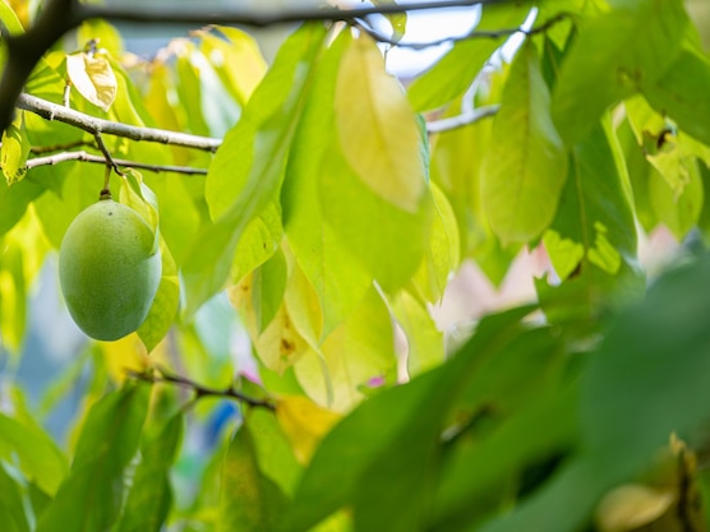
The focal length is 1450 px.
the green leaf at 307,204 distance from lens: 0.925 metres.
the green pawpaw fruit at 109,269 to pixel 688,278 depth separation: 0.391 metres.
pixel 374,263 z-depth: 0.755 metres.
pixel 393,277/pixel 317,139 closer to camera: Pixel 393,277.
